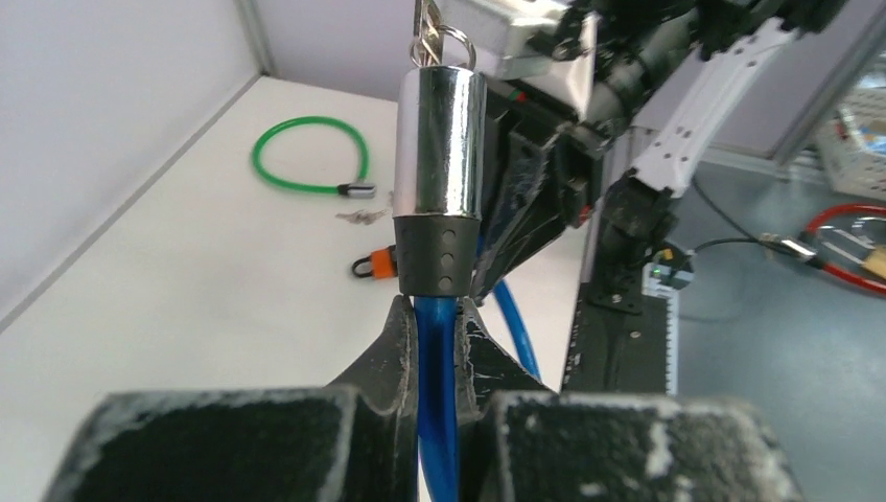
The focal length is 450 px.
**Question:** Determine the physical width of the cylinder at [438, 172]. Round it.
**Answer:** approximately 2 cm

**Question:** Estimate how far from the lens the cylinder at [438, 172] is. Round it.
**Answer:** approximately 11 cm

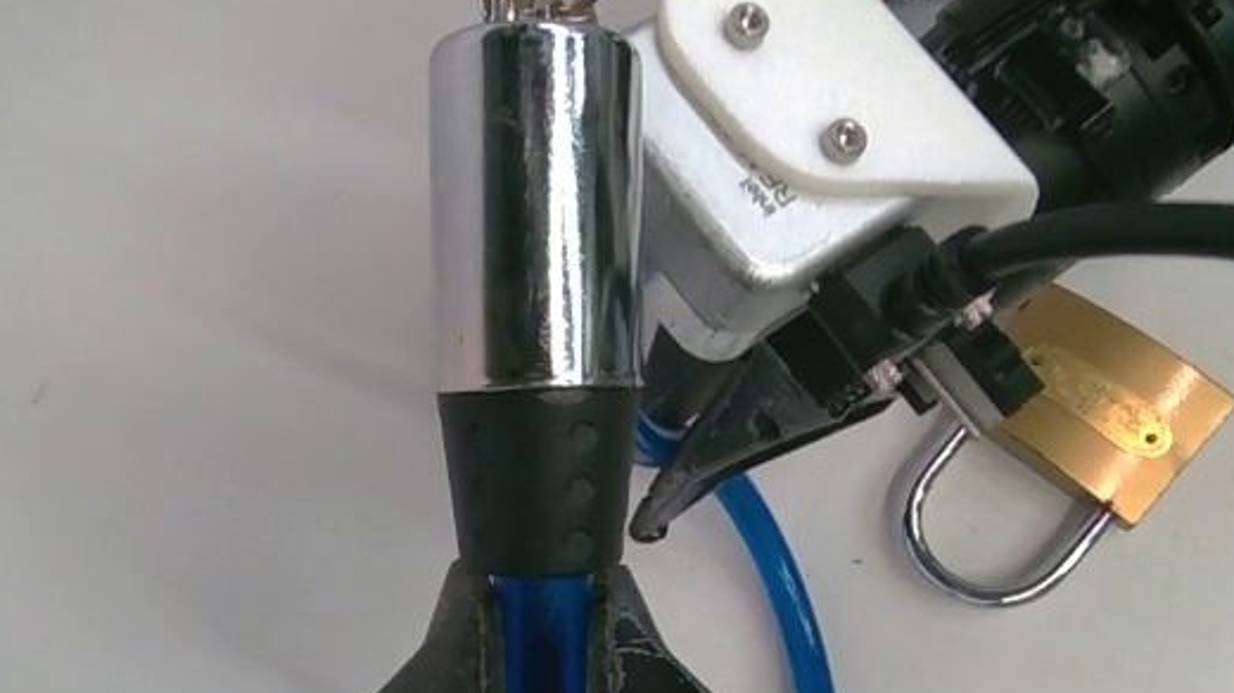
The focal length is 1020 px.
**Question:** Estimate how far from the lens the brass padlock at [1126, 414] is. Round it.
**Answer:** approximately 31 cm

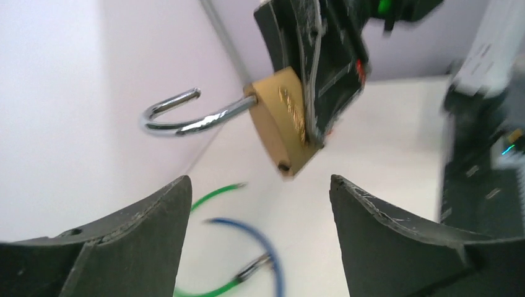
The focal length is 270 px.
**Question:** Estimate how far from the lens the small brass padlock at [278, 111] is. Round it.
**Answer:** approximately 17 cm

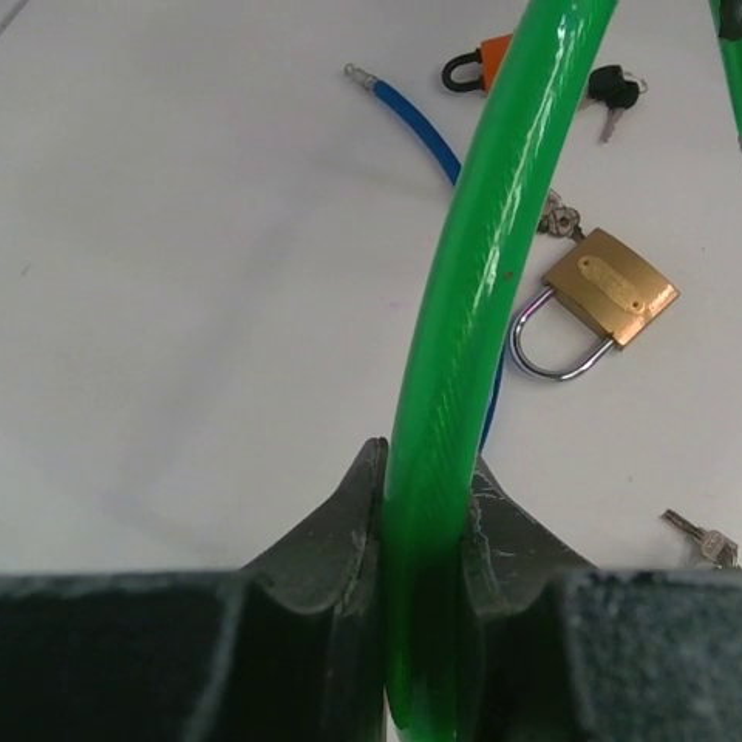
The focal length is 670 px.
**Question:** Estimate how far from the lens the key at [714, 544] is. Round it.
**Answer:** approximately 35 cm

